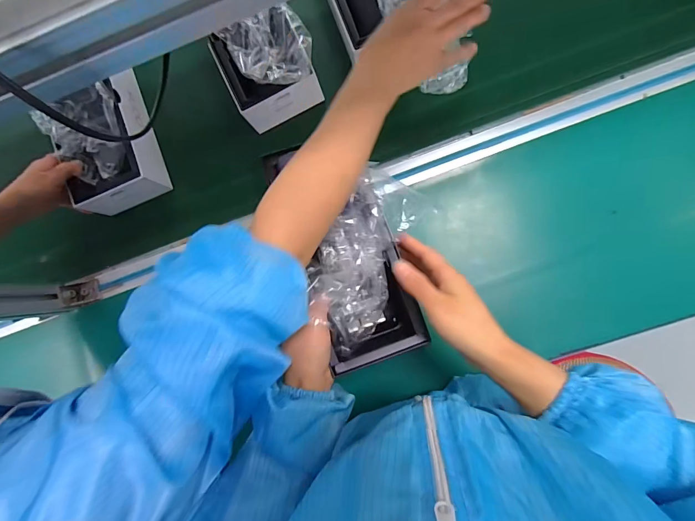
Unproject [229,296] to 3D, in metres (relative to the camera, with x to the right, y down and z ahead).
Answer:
(-0.086, 0.026, 0.265)

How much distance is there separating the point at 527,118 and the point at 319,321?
432mm

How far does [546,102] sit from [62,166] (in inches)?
27.76

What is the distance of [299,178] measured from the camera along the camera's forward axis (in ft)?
1.05

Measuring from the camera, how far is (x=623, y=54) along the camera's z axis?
0.51 metres

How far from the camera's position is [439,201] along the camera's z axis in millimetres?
539

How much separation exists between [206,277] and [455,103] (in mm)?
457

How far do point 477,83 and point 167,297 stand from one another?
50.5 centimetres

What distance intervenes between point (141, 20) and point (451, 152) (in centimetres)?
44.6

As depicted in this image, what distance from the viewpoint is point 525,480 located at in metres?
0.23

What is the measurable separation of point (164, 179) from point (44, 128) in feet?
0.59

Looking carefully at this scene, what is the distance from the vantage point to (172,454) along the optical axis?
0.25 metres

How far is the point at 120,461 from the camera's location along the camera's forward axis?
21.8cm

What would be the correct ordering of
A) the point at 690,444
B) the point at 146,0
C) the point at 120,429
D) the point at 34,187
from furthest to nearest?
the point at 34,187 > the point at 690,444 > the point at 120,429 > the point at 146,0

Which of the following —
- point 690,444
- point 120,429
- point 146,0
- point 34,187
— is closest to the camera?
point 146,0

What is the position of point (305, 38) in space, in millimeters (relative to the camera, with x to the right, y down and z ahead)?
(-56, -291, 480)

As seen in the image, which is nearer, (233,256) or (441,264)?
(233,256)

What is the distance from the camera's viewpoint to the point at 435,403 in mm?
297

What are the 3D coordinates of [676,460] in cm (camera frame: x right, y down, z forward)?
(23.3, 14.1, 25.9)

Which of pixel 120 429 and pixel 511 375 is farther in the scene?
pixel 511 375

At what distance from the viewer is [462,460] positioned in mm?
238

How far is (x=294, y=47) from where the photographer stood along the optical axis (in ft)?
1.60

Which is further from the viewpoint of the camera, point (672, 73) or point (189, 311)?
point (672, 73)
